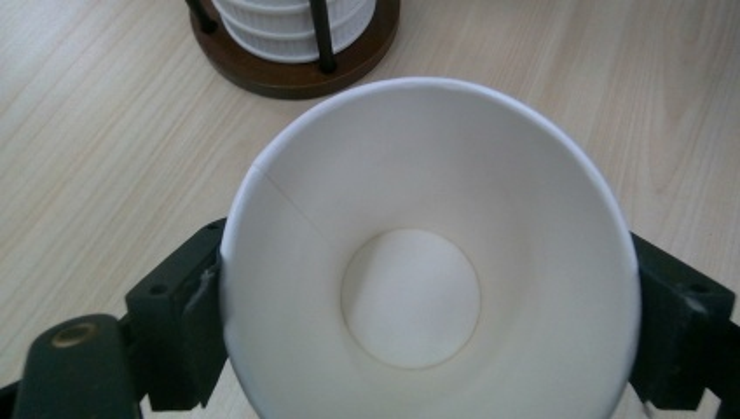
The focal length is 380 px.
Query: Guess how far the spot at pixel column 657, row 95 is from the lens.
Result: 196 millimetres
Query: Estimate depth: the spot at pixel column 192, row 102.
Result: 187 millimetres
Query: Looking at this photo, what's the depth of the spot at pixel column 384, row 41?
Result: 189 millimetres
Query: How far is the spot at pixel column 49, row 51 from where the picture was taken?
Result: 193 millimetres
Query: How far off is the spot at pixel column 192, row 102 from the spot at pixel column 384, row 41?
Result: 100 millimetres
Query: How far away from the viewer does the spot at pixel column 559, row 103 sit?
Result: 192 millimetres
Query: distance camera the spot at pixel column 39, row 96
Result: 185 millimetres
